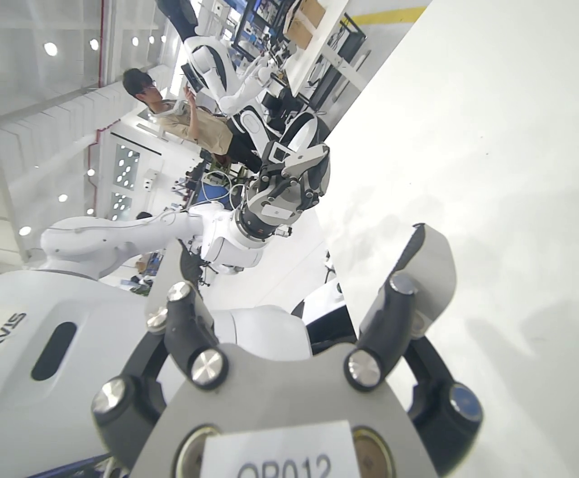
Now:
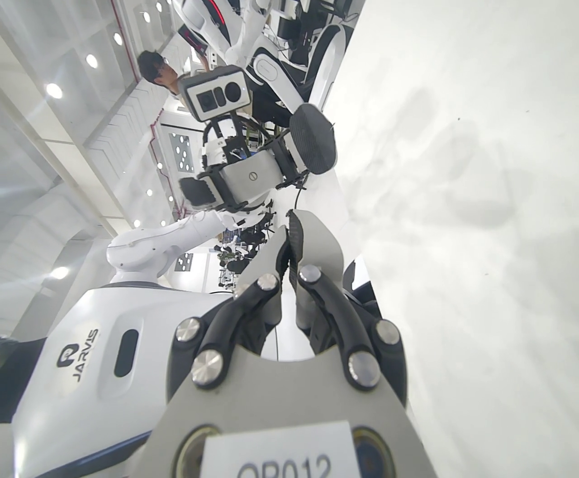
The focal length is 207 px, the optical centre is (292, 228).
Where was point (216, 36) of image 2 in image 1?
[217, 84]
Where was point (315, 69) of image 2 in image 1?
[290, 137]
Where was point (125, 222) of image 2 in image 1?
[9, 226]
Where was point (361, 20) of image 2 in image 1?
[346, 116]
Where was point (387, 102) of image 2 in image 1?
[364, 166]
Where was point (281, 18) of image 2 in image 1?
[267, 93]
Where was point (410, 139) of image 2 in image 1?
[380, 190]
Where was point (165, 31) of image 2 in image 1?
[150, 59]
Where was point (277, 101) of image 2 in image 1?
[253, 150]
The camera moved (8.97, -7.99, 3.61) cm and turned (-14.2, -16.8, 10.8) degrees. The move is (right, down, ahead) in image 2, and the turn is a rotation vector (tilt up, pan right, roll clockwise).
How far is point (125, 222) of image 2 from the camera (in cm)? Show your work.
Same point in image 1: (9, 226)
Lens distortion: too large to triangulate
Depth by eye ~ 423.6 cm
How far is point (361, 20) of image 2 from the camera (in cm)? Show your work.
Same point in image 1: (346, 116)
Lens distortion: small
Corrected for the turn = (346, 116) rotated by (14.2, 16.8, -10.8) degrees = (402, -4)
Parallax in x = 402 - 361 = 41 px
Pixels from centre = 402 - 292 = 110 px
Depth = (focal length * move right - pixels from centre * move ahead) / parallax = (207 * 8.97 - 110 * 3.61) / 41 = (1856.79 - 397.1) / 41 = 1459.69 / 41 = 35.6 cm
